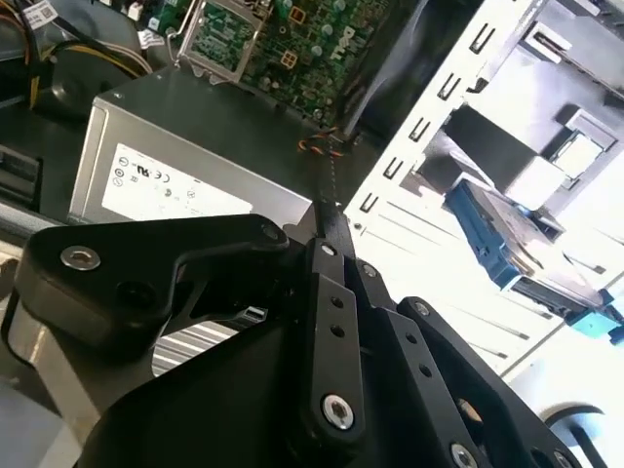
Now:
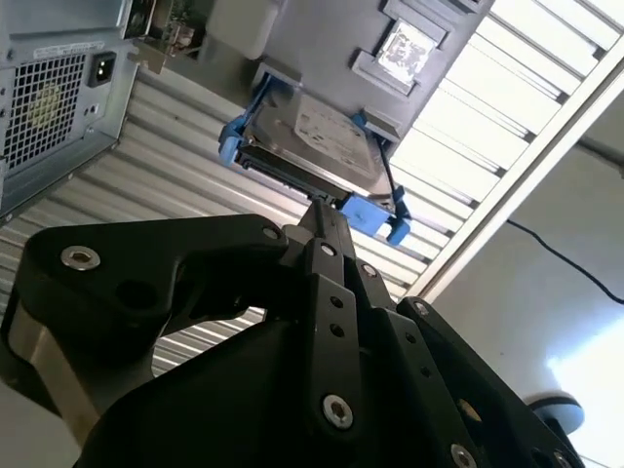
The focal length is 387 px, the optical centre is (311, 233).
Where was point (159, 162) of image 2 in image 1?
hidden
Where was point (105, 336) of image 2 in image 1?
on the gripper
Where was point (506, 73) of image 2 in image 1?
out of view
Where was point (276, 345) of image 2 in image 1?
on the gripper
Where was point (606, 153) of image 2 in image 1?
out of view
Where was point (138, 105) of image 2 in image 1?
hidden
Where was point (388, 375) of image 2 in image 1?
on the gripper
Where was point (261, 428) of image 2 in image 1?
on the gripper
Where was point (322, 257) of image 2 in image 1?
on the gripper
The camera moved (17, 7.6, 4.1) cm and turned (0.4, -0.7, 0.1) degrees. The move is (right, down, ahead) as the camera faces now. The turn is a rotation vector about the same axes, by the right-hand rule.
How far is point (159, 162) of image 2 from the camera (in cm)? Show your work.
Same point in image 1: hidden, so can't triangulate
Depth ≈ 37.2 cm
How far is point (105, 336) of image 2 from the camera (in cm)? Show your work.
Same point in image 1: it moves with the camera, so can't triangulate
Depth ≈ 6.5 cm
